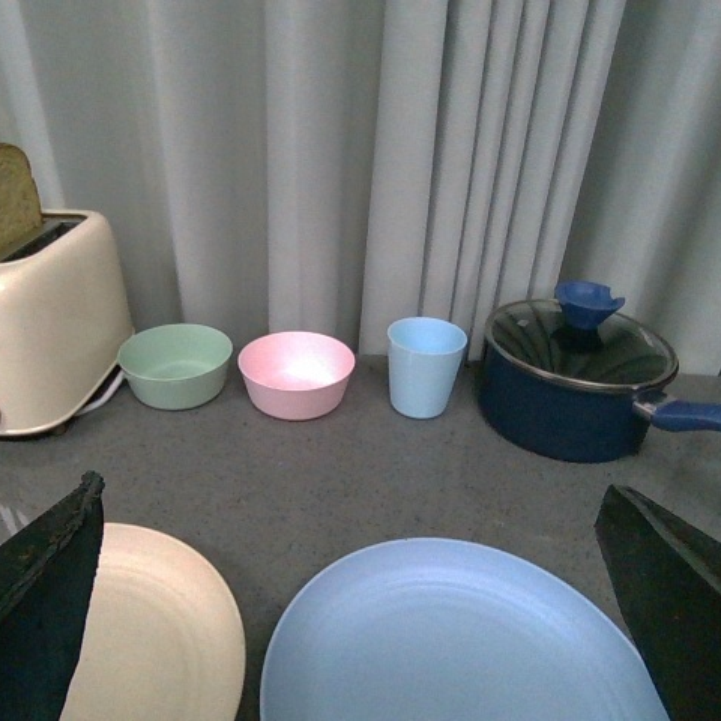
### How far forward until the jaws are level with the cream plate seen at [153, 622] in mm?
about 172 mm

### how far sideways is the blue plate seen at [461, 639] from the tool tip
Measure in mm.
right by 97 mm

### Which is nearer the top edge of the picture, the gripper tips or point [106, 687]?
the gripper tips

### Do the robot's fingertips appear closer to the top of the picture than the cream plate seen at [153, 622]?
yes

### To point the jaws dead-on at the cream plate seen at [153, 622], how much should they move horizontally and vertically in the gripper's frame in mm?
left by 100 mm, down by 262 mm

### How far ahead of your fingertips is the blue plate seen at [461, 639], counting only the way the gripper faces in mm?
about 166 mm

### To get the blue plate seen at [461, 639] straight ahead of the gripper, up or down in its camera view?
down

